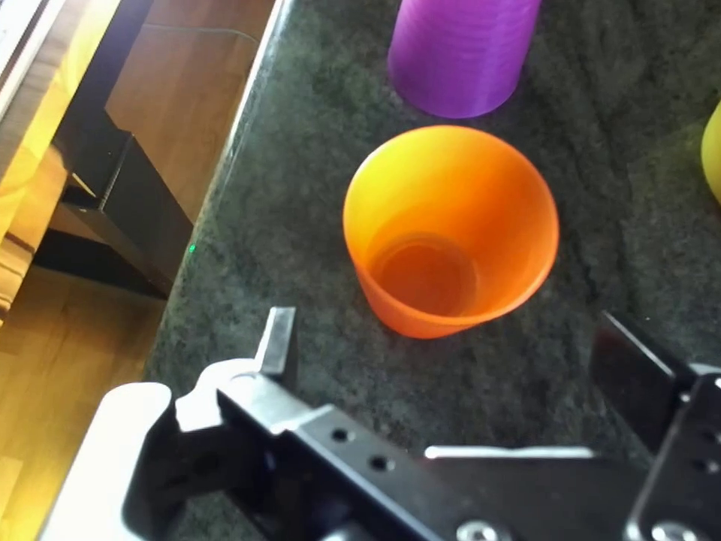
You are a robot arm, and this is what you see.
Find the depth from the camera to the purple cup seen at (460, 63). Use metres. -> Looks like 0.275 metres.
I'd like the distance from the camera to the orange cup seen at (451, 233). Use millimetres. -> Close to 277 millimetres.
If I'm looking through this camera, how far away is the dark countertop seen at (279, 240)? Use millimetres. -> About 285 millimetres from the camera.
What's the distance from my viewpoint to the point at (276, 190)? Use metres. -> Estimated at 0.294 metres.
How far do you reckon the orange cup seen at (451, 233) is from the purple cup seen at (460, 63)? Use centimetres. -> 8.4 centimetres or so.
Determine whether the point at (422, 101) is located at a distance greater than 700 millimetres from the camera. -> Nope.
